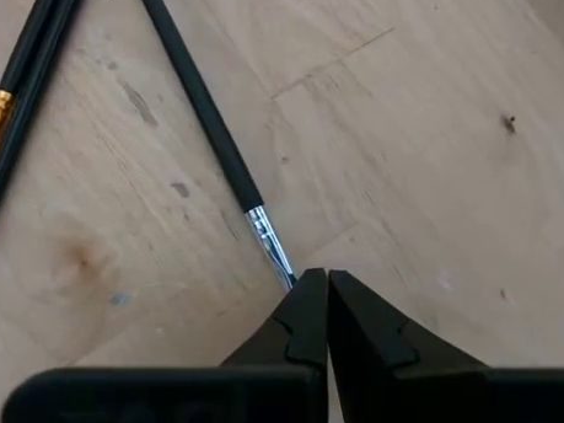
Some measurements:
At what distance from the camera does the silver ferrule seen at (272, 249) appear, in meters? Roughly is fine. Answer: around 0.11 m
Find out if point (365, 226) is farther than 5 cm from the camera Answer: yes
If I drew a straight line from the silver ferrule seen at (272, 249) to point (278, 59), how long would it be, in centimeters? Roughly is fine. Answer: around 6 cm
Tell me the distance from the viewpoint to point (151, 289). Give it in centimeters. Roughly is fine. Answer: around 10 cm
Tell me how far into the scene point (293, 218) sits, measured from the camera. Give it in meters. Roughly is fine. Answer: around 0.11 m
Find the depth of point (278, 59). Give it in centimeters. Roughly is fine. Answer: around 12 cm
